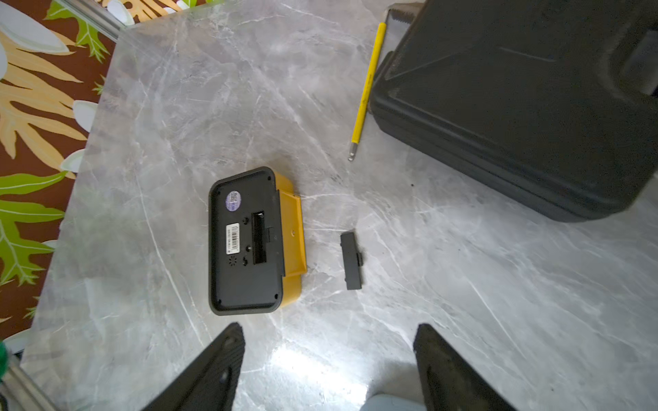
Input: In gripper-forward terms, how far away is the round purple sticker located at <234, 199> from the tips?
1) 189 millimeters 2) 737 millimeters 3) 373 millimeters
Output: 1)
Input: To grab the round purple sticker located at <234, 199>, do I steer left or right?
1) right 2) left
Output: 2)
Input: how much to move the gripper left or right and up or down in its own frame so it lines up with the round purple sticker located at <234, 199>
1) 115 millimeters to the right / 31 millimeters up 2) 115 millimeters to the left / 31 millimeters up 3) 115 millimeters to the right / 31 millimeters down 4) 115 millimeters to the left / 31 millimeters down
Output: 4)
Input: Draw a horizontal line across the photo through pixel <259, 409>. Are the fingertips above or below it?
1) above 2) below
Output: 1)
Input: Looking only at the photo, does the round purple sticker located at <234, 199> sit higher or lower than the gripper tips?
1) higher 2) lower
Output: 1)
